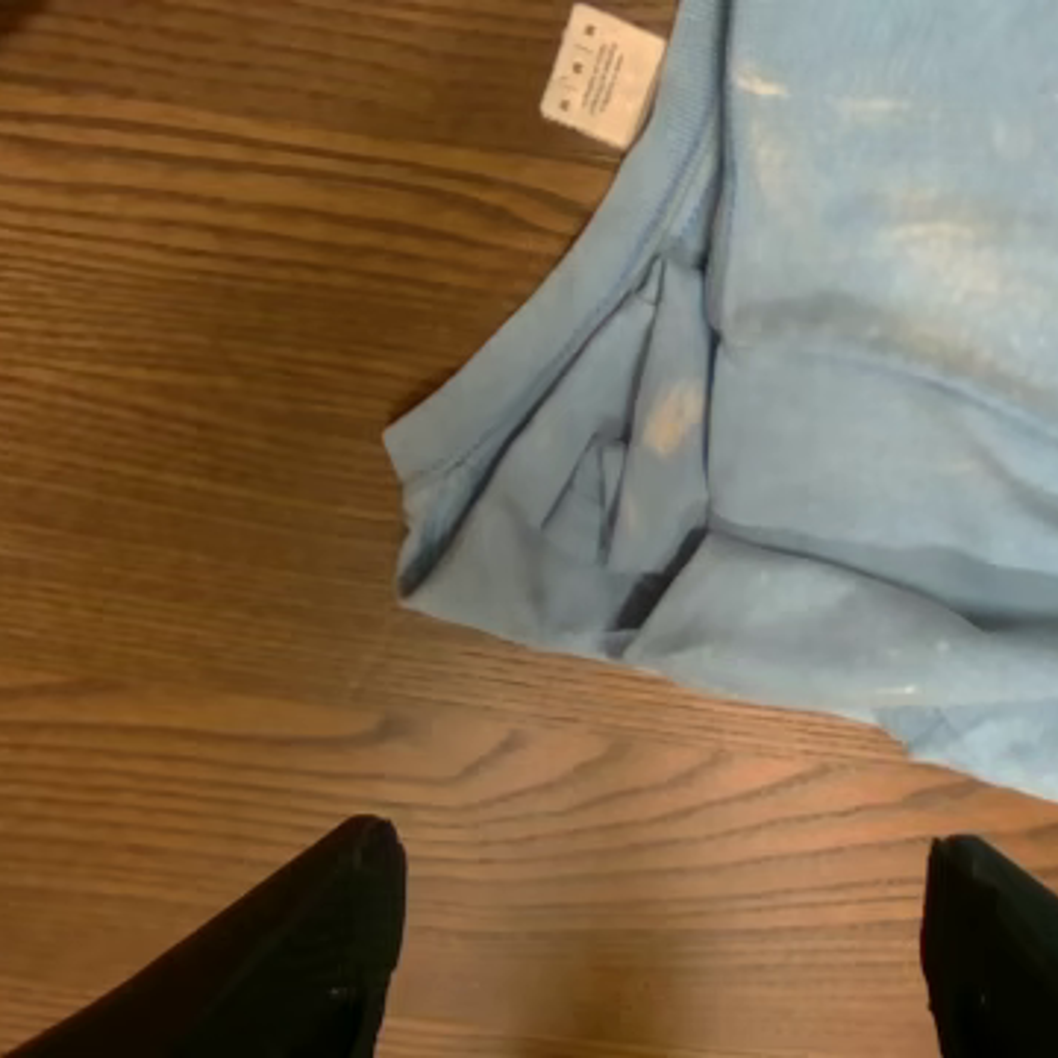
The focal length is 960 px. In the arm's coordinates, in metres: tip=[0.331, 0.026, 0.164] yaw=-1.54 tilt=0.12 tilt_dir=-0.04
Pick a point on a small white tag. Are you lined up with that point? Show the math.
Small white tag: pixel (598, 92)
Where the gripper would land: (663, 448)
Offset right in the picture ~ -0.016 m
Offset up in the picture ~ 0.088 m
Picture right, in the arm's axes = (cos(yaw), sin(yaw)) = (cos(-1.54), sin(-1.54)) = (0.031, -1.000)
Picture up, in the arm's axes = (-sin(yaw), cos(yaw)) = (1.000, 0.031)
Move = offset right * picture right + offset up * picture up = -0.016 * (0.031, -1.000) + 0.088 * (1.000, 0.031) = (0.088, 0.019) m
Goal = tip + move = (0.331, 0.026) + (0.088, 0.019) = (0.419, 0.045) m
Distance to move = sqrt(0.088**2 + 0.019**2) = 0.090 m
Lined up (within 0.02 m)? 0.090 >= 0.02, so no
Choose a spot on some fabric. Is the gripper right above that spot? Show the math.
Fabric: pixel (1024, 427)
Where the gripper would land: (663, 448)
Offset right in the picture ~ 0.097 m
Offset up in the picture ~ 0.006 m
Picture right, in the arm's axes = (cos(yaw), sin(yaw)) = (cos(-1.54), sin(-1.54)) = (0.031, -1.000)
Picture up, in the arm's axes = (-sin(yaw), cos(yaw)) = (1.000, 0.031)
Move = offset right * picture right + offset up * picture up = 0.097 * (0.031, -1.000) + 0.006 * (1.000, 0.031) = (0.009, -0.097) m
Goal = tip + move = (0.331, 0.026) + (0.009, -0.097) = (0.340, -0.071) m
Distance to move = sqrt(0.009**2 + (-0.097)**2) = 0.097 m
Lined up (within 0.02 m)? 0.097 >= 0.02, so no
